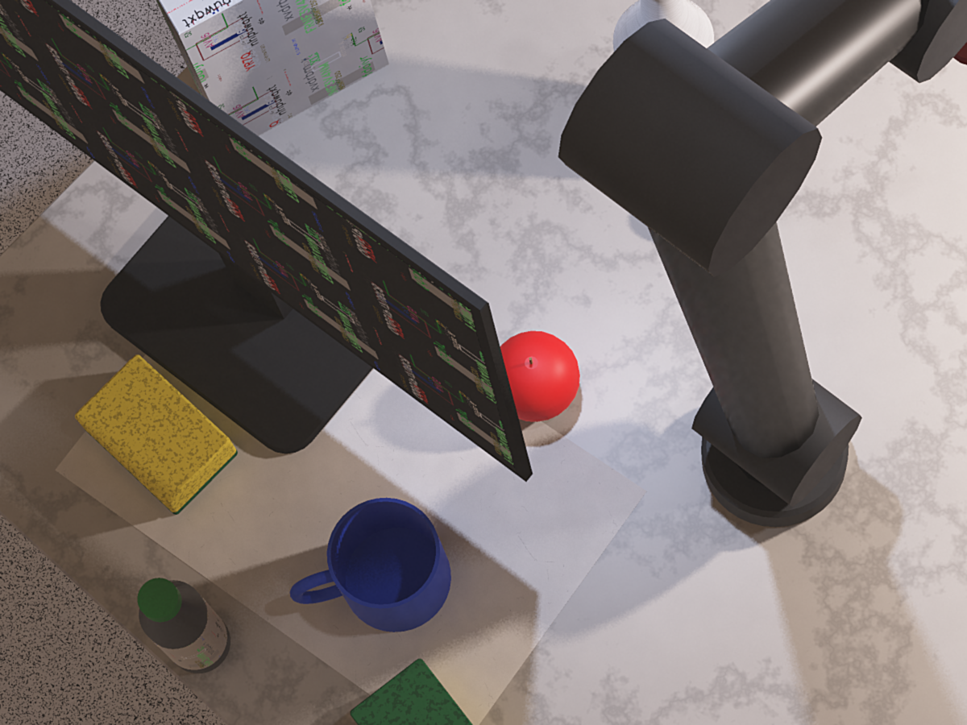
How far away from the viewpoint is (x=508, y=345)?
191.0cm

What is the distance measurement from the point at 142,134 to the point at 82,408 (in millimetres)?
325

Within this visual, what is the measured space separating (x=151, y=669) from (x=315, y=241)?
1.096m

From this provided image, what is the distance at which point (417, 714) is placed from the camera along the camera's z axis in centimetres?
184.0

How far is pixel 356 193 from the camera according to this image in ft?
6.644

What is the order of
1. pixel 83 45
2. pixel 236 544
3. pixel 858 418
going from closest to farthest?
pixel 83 45, pixel 858 418, pixel 236 544

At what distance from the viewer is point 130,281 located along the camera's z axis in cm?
200.7

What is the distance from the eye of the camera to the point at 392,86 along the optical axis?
2.054 metres

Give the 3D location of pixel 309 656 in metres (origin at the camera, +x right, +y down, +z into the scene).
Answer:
(-0.135, 0.228, 1.903)

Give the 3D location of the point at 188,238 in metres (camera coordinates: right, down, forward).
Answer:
(-0.243, -0.102, 2.015)

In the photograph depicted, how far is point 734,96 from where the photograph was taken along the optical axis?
3.764ft

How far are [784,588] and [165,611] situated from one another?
47.7cm

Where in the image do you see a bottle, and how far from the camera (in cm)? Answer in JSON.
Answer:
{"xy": [183, 625], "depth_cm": 179.4}

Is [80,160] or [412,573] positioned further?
[80,160]

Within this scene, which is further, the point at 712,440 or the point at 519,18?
the point at 519,18

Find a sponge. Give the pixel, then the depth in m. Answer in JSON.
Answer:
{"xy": [156, 434], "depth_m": 1.935}

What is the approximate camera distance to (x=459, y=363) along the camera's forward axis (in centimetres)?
161.2

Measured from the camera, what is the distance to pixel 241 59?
192.5 cm

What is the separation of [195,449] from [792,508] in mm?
469
